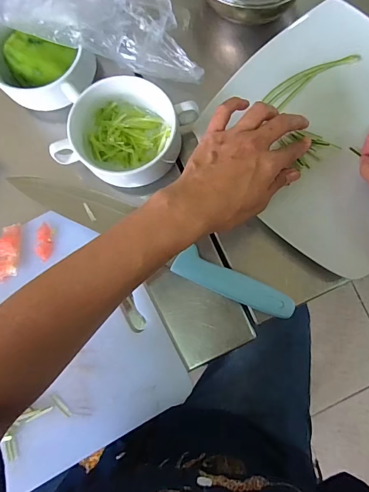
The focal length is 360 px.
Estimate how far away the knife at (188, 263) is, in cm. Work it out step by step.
Edge pixels: (30, 178), (292, 314)
Real size across the view ≈ 30.6 cm
Size in the image = √((292 - 30)² + (314 - 178)²) = 295 px
Depth = focal length · real size / size in the image = 360 · 30.6 / 295 = 37.3 cm
